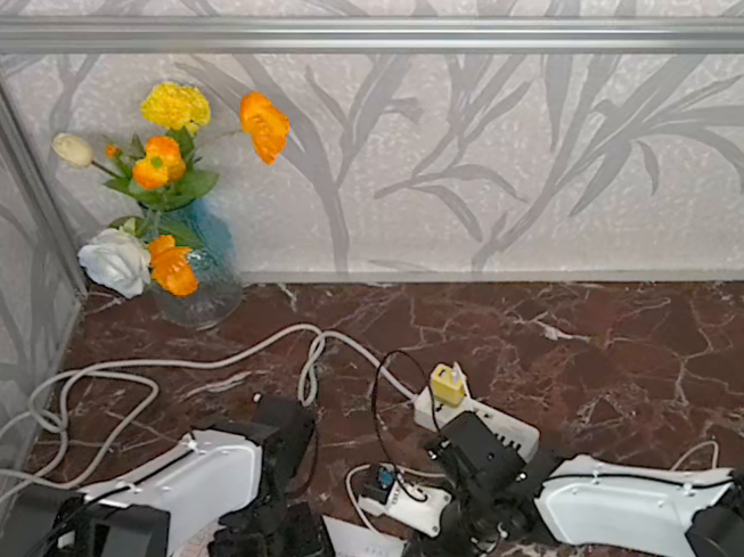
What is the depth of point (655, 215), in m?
1.20
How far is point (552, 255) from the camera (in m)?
1.25
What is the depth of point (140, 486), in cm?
56.2
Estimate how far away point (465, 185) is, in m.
1.16
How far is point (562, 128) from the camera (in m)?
1.09
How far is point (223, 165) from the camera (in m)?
1.12
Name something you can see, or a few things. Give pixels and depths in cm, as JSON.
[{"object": "flower bouquet in vase", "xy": [173, 247], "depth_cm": 90.4}, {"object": "power strip white cord", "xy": [289, 328], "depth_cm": 116.3}]
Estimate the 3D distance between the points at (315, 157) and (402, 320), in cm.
25.3
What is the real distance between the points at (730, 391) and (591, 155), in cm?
36.3
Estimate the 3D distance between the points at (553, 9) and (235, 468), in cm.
64.4
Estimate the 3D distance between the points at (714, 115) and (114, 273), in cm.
75.0
